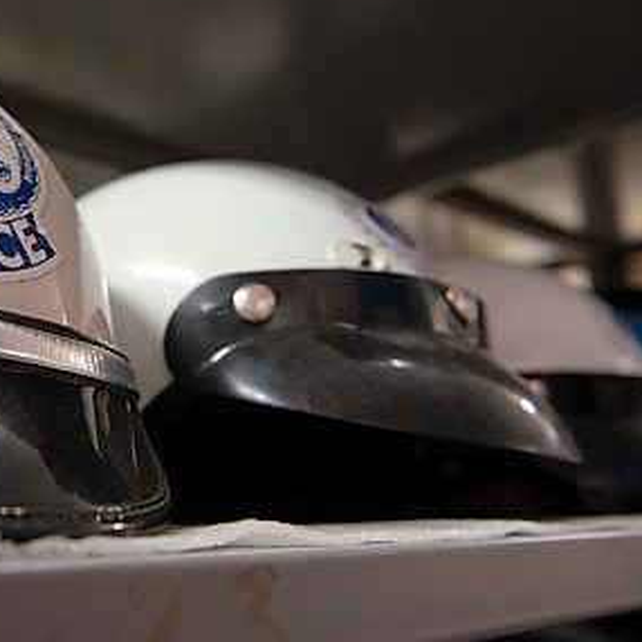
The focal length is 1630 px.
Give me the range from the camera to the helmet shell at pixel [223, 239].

The z-distance from the camera to the helmet shell at pixel [223, 239] is 81.8cm.

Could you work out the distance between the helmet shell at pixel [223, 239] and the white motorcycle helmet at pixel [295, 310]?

distance from the helmet shell at pixel [223, 239] to the white motorcycle helmet at pixel [295, 310] is roughly 5.8cm

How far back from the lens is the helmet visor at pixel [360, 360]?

The helmet visor at pixel [360, 360] appears at a camera distance of 75.6cm.

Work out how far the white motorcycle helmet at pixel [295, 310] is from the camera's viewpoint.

The white motorcycle helmet at pixel [295, 310] has a depth from the camera of 78.6cm.

